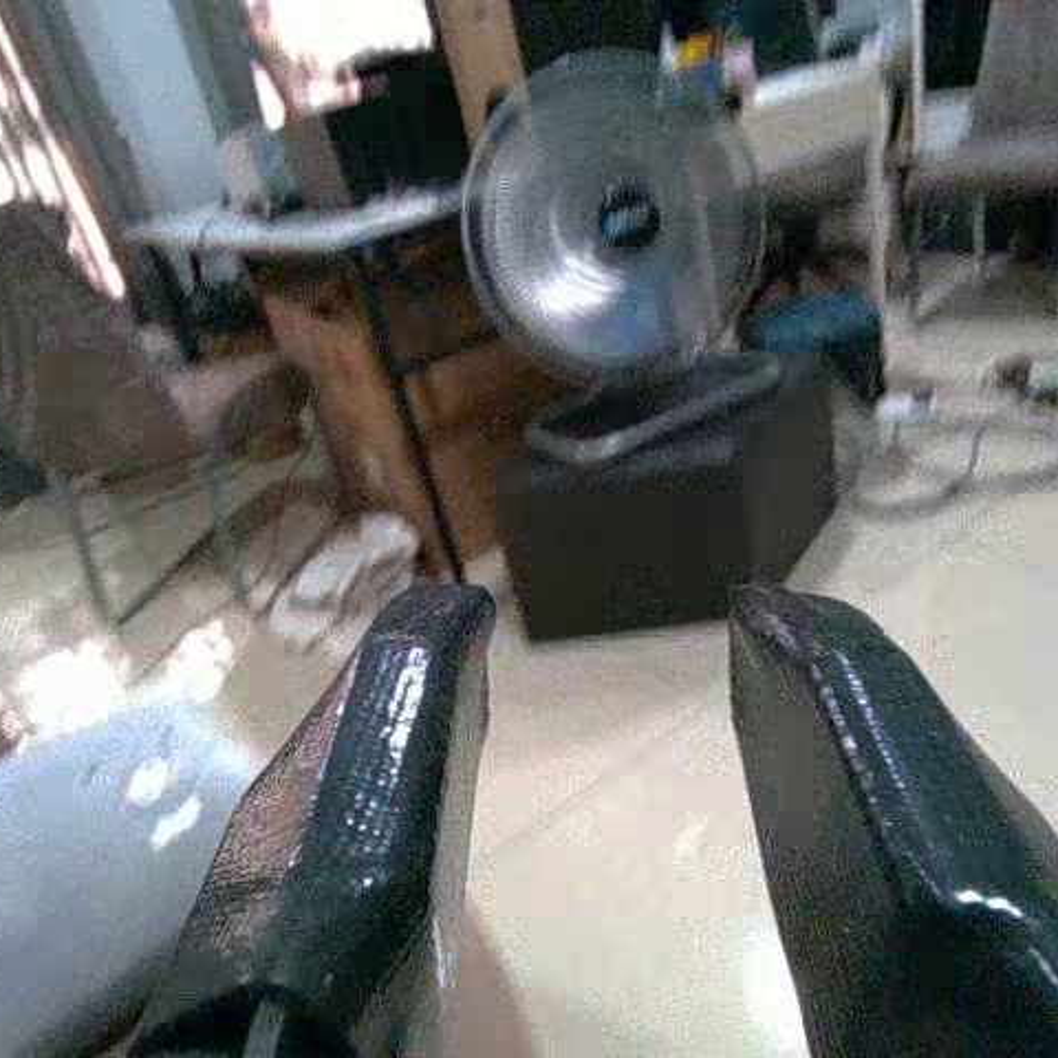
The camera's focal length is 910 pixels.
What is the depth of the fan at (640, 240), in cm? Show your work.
Physical size ~ 41.1 cm
Edges: (479, 294), (761, 200)
Size in the image = sqrt((761 - 479)**2 + (294 - 200)**2) = 297 px
Distance = focal length * physical size / size in the image = 910 * 41.1 / 297 = 125.9 cm
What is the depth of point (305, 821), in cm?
6.0
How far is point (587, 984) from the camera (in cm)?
91.7
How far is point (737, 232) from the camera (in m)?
1.250
